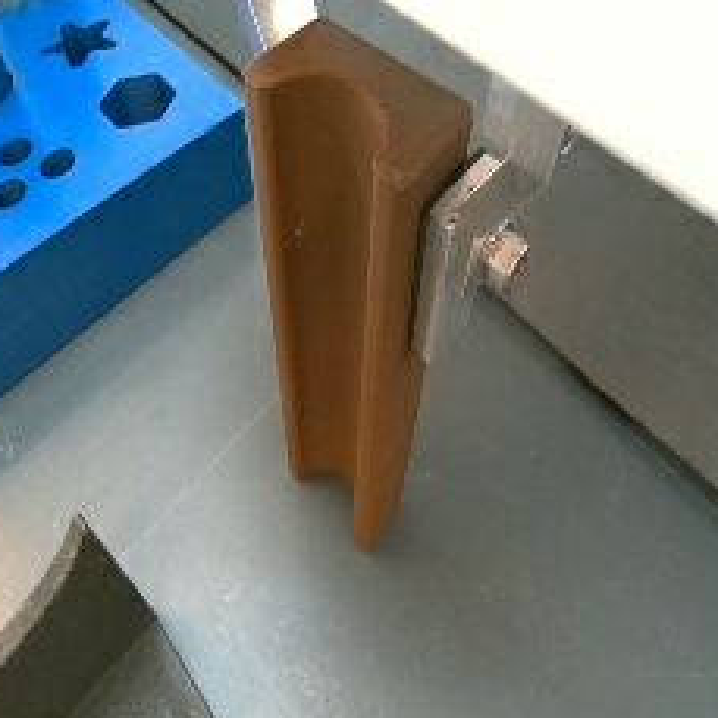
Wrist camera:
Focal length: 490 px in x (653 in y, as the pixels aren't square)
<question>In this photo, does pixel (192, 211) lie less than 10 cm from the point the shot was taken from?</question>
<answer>Nope.</answer>
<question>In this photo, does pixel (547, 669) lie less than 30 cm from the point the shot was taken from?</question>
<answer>Yep.</answer>
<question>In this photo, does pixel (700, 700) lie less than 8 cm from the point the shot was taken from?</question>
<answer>Nope.</answer>
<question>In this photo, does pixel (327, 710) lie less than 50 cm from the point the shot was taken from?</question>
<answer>Yep.</answer>
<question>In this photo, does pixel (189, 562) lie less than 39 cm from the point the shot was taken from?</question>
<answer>Yep.</answer>
